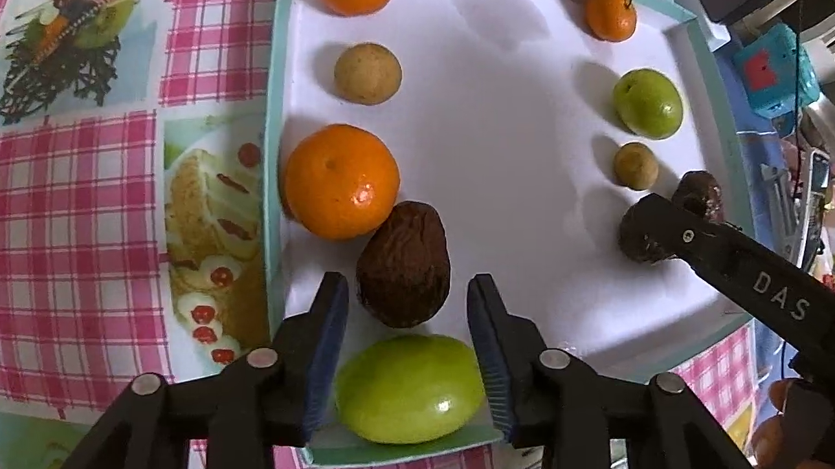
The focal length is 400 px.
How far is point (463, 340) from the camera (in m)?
0.151
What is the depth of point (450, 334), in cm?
15.0
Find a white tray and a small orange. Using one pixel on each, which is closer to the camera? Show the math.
White tray: pixel (499, 127), depth ≈ 18.0 cm
Small orange: pixel (340, 176), depth ≈ 12.2 cm
Depths: 12.2 < 18.0
Closer: small orange
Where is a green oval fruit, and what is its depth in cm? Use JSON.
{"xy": [409, 390], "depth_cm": 10.9}
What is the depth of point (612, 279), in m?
0.179
